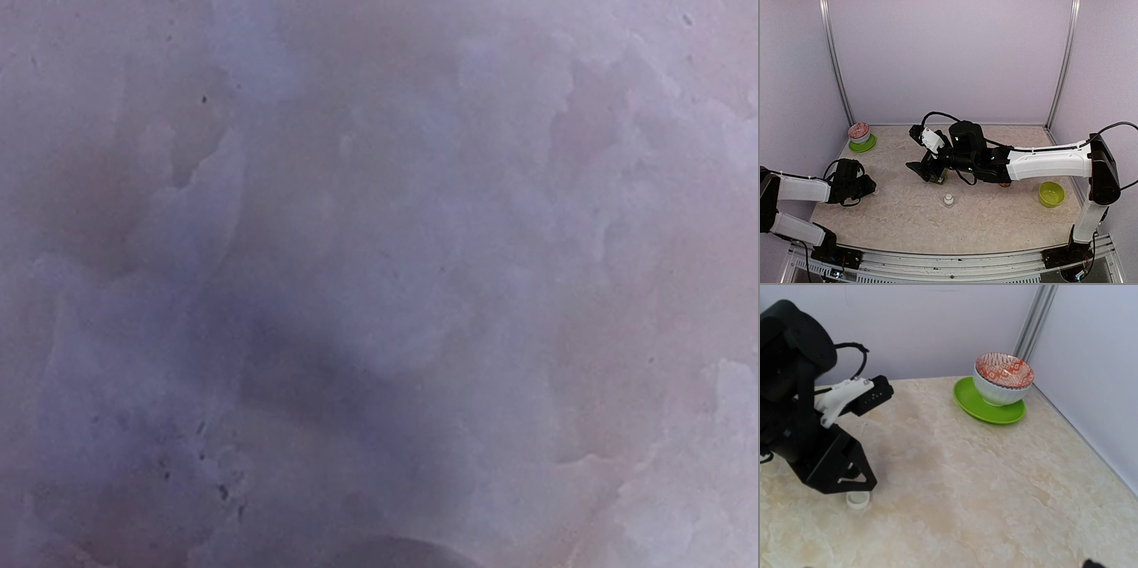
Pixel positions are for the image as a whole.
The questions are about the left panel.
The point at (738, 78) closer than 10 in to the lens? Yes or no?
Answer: yes
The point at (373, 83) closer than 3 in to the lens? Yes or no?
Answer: no
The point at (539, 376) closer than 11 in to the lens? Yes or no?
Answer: yes
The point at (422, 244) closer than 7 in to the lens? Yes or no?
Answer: yes
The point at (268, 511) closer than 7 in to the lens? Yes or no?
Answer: yes
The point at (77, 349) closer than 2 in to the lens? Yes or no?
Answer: no
